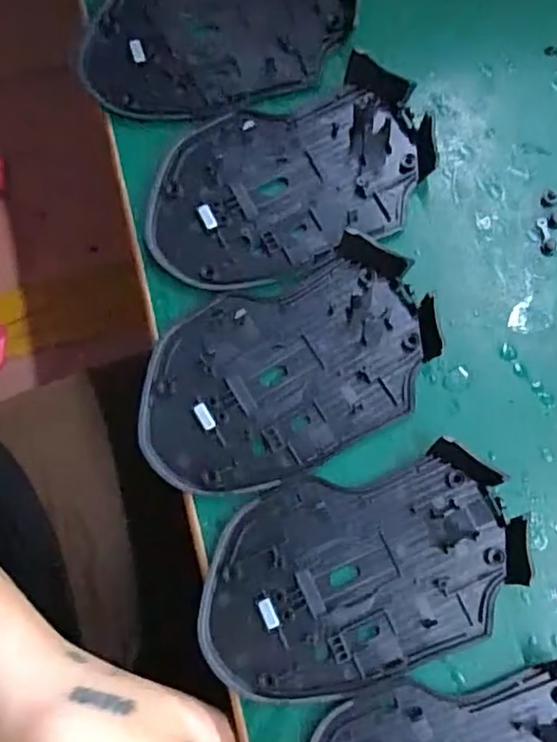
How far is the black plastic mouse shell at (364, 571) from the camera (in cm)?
22.1
